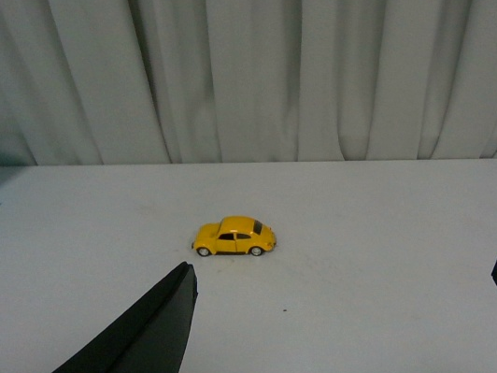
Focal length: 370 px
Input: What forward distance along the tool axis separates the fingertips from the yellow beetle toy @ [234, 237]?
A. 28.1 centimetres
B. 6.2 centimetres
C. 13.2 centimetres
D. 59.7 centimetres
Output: A. 28.1 centimetres
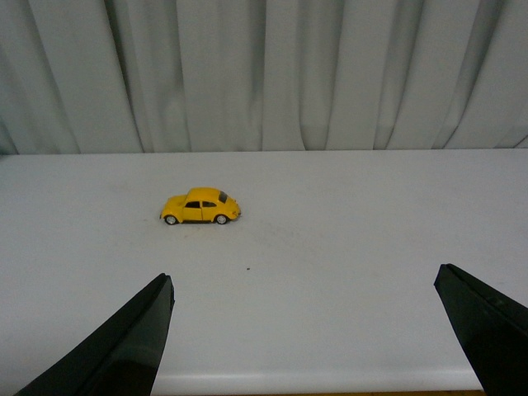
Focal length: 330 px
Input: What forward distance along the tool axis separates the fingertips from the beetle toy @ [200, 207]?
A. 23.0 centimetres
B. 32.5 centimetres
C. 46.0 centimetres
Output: B. 32.5 centimetres
